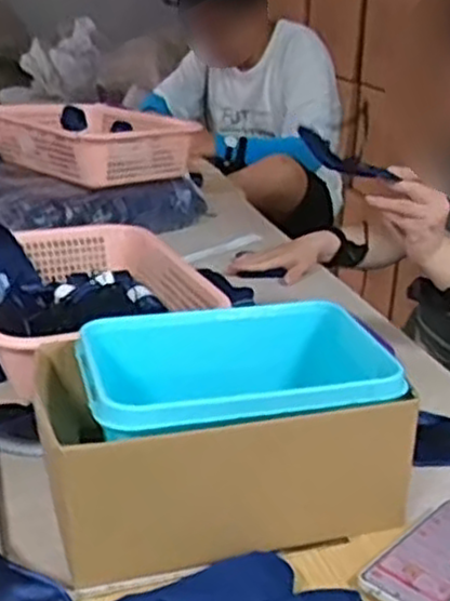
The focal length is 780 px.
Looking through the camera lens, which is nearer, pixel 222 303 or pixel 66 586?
pixel 66 586

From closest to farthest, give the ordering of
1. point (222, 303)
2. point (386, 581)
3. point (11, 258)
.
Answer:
point (386, 581)
point (222, 303)
point (11, 258)

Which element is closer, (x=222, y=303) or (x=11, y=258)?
(x=222, y=303)

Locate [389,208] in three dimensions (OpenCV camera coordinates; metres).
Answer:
(0.209, -0.116, 0.986)

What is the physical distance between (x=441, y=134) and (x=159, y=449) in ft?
3.069

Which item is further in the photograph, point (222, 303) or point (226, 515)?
point (222, 303)

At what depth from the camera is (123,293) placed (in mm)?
1166

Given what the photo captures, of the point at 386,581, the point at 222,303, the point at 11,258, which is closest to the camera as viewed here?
the point at 386,581

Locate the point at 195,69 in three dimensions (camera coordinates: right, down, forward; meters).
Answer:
(-0.080, -0.667, 2.391)

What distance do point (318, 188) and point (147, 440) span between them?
1685 mm

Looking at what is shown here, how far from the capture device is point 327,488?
69.7 centimetres

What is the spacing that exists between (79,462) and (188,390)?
0.677 ft

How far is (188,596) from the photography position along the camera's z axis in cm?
62.0

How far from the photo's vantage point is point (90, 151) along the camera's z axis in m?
1.425

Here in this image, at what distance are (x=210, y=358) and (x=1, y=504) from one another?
0.811 feet

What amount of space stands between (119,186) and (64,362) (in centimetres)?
73.3

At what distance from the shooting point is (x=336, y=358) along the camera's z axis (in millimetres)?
772

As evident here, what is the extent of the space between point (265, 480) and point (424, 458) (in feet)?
0.836

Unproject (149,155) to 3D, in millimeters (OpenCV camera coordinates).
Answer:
(-140, -274, 1557)

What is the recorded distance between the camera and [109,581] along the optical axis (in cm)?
66.3

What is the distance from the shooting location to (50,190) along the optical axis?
1.442 m

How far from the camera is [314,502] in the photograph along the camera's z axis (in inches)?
27.51

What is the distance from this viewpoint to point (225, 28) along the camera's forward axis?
7.281 ft
